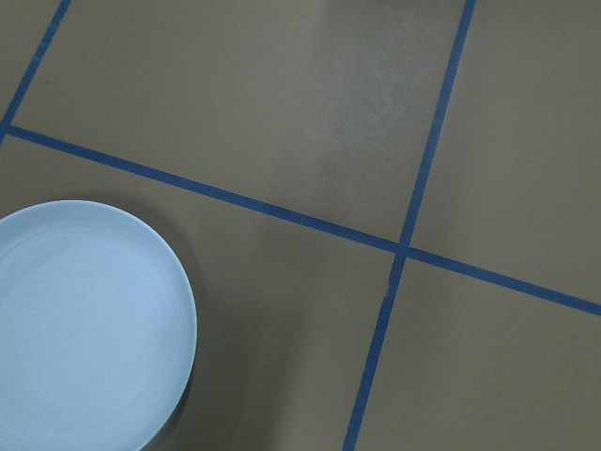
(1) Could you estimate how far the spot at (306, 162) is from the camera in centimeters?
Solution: 42 centimetres
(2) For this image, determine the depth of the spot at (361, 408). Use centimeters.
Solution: 37 centimetres
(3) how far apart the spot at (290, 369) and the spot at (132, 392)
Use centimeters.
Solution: 14 centimetres
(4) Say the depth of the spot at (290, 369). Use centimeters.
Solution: 38 centimetres
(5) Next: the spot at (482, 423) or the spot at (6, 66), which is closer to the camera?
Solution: the spot at (482, 423)
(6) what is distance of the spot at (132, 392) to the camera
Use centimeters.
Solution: 37 centimetres
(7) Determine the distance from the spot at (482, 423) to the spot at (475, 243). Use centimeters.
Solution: 16 centimetres
